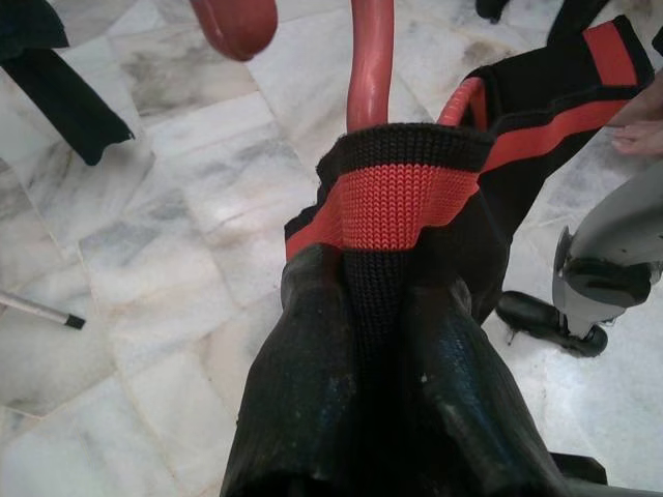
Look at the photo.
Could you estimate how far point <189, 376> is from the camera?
I'd say 804 mm.
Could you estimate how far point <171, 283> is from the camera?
I'd say 884 mm.
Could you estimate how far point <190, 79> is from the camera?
I'd say 1101 mm.
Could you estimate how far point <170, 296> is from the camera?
I'd say 871 mm.
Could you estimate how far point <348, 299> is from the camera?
I'd say 69 mm.
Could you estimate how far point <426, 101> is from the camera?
I'd say 1004 mm.
